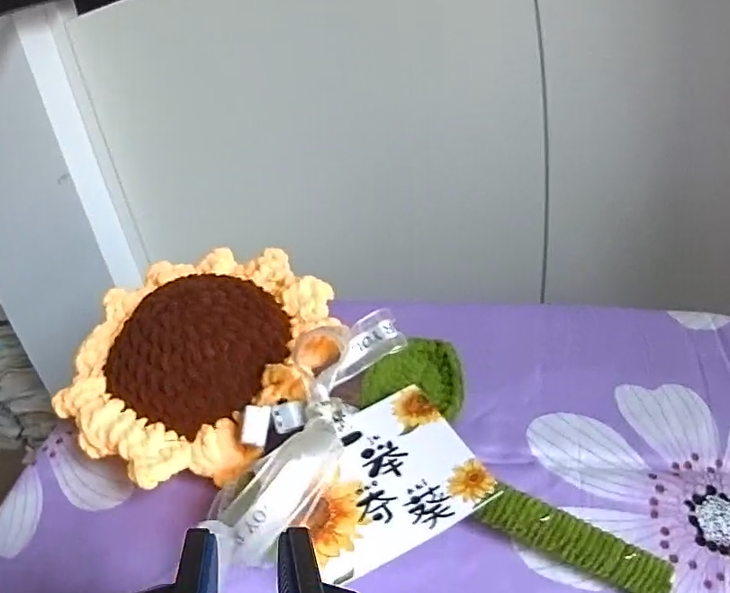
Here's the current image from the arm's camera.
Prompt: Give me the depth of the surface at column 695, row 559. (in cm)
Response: 24.6 cm

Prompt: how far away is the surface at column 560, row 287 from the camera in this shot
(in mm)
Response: 670 mm

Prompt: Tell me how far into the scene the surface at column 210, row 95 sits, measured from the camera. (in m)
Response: 0.587 m

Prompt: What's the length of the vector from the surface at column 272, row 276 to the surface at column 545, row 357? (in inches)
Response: 8.4 in

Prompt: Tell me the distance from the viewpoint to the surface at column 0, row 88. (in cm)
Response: 52.2 cm

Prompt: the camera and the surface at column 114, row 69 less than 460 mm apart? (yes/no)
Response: no

